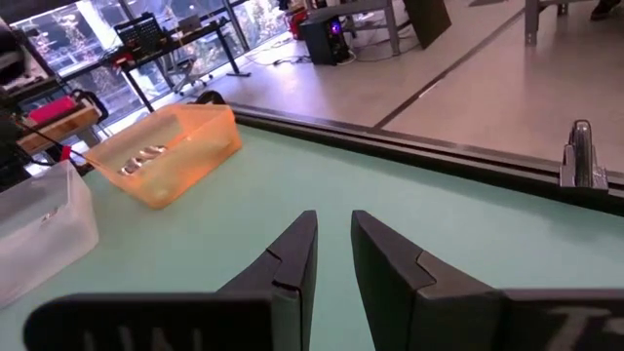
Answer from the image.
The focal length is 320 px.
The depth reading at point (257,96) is 3.7 m.
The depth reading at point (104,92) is 3.8 m.
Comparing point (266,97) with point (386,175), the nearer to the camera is point (386,175).
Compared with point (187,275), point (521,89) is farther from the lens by 1.6 m.
